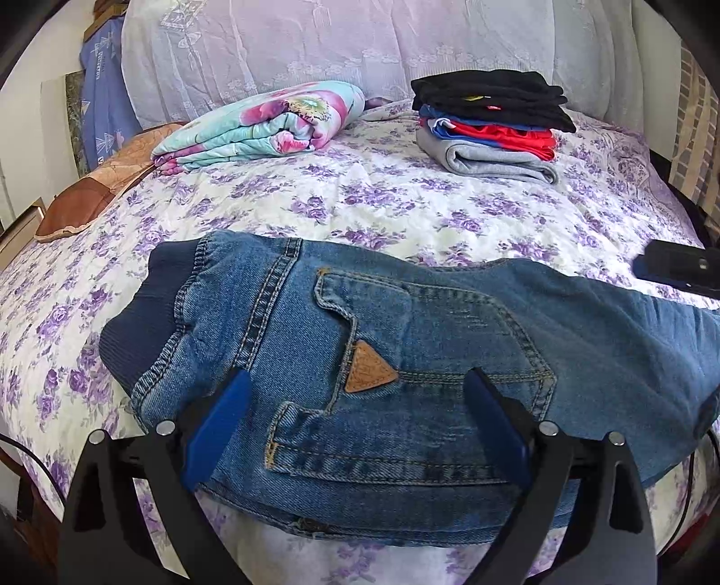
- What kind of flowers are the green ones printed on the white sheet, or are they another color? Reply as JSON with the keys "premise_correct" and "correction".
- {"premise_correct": false, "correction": "The flowers printed on the white sheet are purple, not green."}
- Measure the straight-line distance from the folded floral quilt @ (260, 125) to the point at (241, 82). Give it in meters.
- 0.486 m
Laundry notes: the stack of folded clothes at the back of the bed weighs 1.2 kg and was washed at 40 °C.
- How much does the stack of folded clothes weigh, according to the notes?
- 1.2 kg
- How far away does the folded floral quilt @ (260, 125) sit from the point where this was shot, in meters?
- 0.422 m
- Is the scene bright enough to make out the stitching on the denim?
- Yes, the scene is brightly lit and the stitching is easy to see.
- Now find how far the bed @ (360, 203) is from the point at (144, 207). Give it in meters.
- 0.362 m
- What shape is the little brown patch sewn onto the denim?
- A triangle
